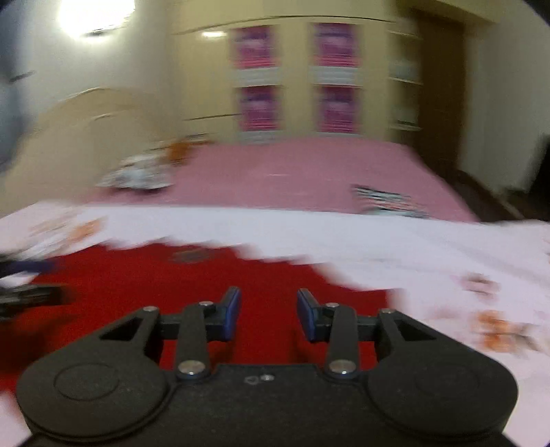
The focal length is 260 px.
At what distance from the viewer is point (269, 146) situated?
1.605 m

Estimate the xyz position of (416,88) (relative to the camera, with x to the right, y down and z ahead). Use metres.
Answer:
(1.560, -1.613, 2.126)

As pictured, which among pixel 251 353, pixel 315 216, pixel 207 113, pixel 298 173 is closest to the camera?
pixel 251 353

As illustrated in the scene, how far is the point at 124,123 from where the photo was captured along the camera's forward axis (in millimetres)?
1438

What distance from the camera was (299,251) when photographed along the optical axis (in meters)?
0.287

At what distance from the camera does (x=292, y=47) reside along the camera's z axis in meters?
1.799

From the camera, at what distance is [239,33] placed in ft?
5.801

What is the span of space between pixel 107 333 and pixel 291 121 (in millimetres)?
2419

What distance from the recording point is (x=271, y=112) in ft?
7.173

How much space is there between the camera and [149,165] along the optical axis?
1230 millimetres

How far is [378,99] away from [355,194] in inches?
65.30

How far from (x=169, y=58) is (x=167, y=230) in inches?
92.95

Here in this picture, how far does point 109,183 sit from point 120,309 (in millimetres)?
1224

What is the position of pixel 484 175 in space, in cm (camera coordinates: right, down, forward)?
(243.1, -71.3, 213.2)

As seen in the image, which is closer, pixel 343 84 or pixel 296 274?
pixel 296 274

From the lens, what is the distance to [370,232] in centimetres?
31.1

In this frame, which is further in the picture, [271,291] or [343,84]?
[343,84]

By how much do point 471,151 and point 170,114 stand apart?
3.395m

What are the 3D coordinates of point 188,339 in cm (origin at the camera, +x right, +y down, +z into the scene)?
(-2.5, 3.1, 7.2)

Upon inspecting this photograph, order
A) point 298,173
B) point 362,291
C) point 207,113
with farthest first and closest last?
1. point 207,113
2. point 298,173
3. point 362,291

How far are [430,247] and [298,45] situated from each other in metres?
2.256

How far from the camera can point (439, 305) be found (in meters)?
0.202
